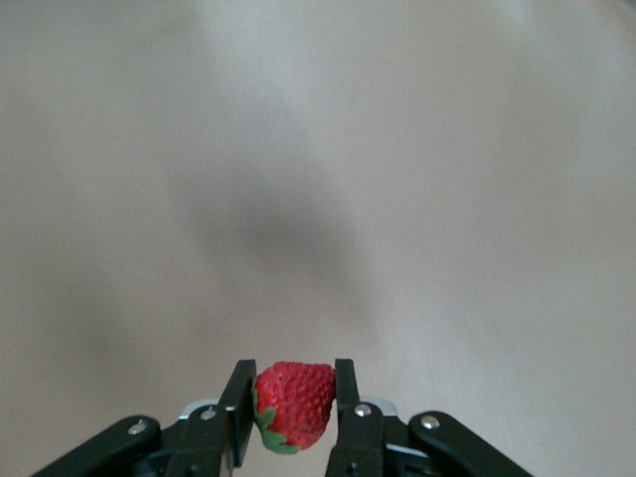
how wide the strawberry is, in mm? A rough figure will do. 27 mm
